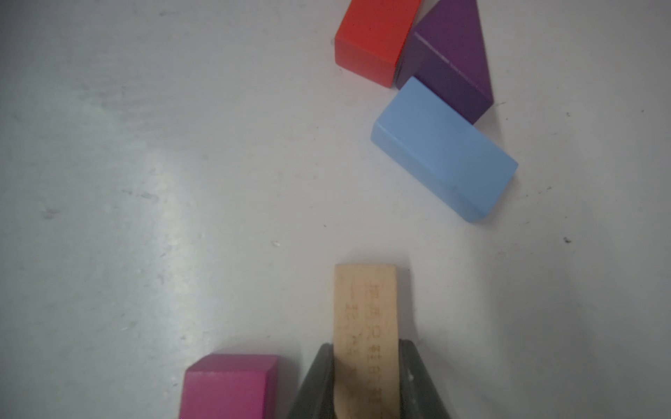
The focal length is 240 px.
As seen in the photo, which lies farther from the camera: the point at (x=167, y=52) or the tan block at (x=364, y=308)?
Looking at the point at (x=167, y=52) and the tan block at (x=364, y=308), the one further back is the point at (x=167, y=52).

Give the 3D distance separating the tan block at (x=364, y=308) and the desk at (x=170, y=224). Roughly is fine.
From the tan block at (x=364, y=308) to the desk at (x=170, y=224) it is 9 centimeters.

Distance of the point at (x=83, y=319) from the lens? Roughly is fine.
The image puts the point at (x=83, y=319) at a depth of 9 centimeters.

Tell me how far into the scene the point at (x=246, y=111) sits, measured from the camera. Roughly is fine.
The camera is separated from the point at (x=246, y=111) by 11 centimeters.

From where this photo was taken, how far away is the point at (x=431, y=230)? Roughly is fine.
The point at (x=431, y=230) is at a depth of 11 centimeters.

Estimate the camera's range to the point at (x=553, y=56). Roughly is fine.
The camera's distance to the point at (x=553, y=56) comes out to 13 centimeters.

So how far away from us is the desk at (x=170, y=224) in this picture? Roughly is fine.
The camera's distance to the desk at (x=170, y=224) comes out to 10 centimeters.

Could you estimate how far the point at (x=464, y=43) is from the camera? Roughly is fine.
The distance between the lens and the point at (x=464, y=43) is 9 centimeters.

